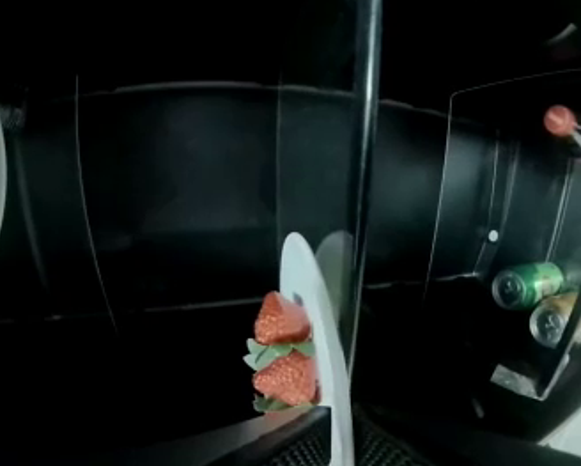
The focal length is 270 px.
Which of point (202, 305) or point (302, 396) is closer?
point (302, 396)

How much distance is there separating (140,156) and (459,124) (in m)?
0.448

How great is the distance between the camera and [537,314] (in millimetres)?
245

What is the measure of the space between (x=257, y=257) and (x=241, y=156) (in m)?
0.128

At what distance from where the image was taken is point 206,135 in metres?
0.309

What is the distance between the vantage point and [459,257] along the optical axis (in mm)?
436

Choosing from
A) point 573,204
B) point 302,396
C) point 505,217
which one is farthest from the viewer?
point 505,217

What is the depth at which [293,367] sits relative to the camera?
0.129 meters

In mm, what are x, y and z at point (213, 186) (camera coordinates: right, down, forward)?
(-92, -55, 325)

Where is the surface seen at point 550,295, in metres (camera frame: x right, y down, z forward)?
(0.366, 0.077, 0.266)

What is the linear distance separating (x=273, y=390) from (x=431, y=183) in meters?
0.380

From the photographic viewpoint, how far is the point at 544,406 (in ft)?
0.500

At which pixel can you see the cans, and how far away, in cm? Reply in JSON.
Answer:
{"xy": [537, 286], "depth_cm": 26.9}

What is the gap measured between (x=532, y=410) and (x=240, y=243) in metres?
0.379

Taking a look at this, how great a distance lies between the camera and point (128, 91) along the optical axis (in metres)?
0.280

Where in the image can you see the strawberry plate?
(337,392)

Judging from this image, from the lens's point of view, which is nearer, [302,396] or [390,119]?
[302,396]

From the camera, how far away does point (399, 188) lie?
375 millimetres

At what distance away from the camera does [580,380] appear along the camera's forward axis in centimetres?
16.8
